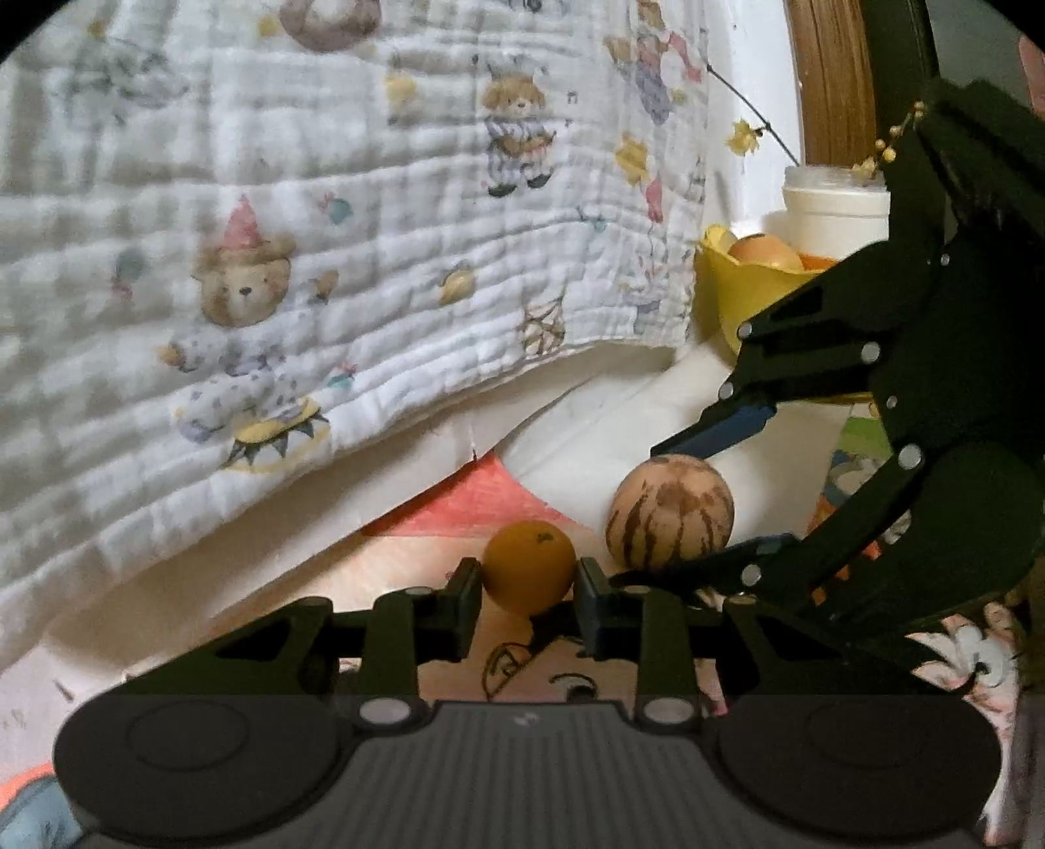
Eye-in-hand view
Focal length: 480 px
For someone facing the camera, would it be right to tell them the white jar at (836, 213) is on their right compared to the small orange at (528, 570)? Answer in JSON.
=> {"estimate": "no"}
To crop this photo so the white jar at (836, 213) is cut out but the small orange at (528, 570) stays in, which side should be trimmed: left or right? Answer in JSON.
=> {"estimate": "right"}
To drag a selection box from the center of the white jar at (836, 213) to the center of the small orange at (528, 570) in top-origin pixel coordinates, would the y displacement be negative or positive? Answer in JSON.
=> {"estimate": "positive"}
